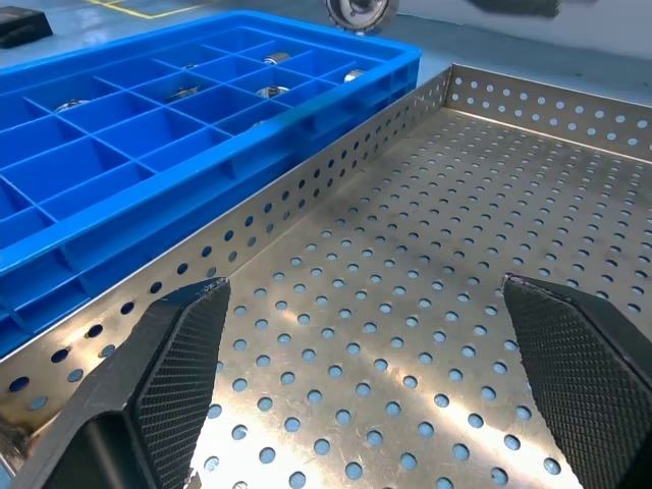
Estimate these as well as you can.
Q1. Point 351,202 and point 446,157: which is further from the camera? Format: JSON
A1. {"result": "point 446,157"}

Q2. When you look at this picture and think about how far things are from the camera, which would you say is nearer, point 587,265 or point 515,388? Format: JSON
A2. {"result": "point 515,388"}

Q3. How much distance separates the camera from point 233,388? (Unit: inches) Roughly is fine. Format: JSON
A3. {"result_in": 8}

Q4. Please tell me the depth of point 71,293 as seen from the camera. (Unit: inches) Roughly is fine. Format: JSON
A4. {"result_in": 7}

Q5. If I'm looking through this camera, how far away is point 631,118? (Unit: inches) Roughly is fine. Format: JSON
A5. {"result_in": 14}

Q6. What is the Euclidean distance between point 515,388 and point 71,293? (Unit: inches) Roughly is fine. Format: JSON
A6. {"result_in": 9}

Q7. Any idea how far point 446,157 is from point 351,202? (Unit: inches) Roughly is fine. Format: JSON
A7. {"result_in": 4}

